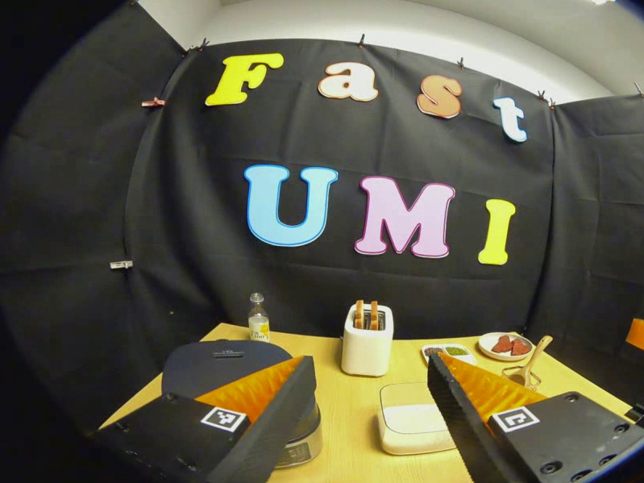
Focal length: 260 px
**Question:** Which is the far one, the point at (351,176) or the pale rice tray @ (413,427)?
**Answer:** The point at (351,176)

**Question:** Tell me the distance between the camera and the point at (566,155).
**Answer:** 0.702 m

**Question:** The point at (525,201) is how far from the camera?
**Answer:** 0.764 m

